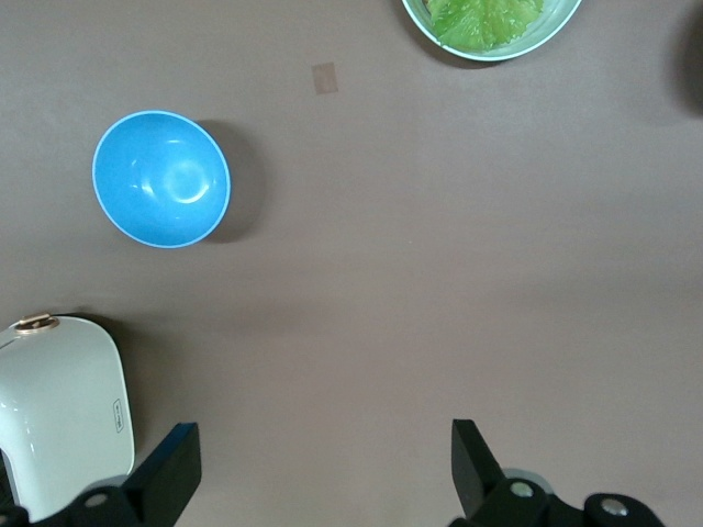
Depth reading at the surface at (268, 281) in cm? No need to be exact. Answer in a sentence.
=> The surface at (268, 281) has a depth from the camera of 50 centimeters.
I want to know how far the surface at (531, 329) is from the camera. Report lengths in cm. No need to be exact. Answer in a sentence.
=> The surface at (531, 329) sits 52 centimeters from the camera.
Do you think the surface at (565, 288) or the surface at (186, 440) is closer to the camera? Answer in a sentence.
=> Measured from the camera, the closer of the surface at (565, 288) and the surface at (186, 440) is the surface at (186, 440).
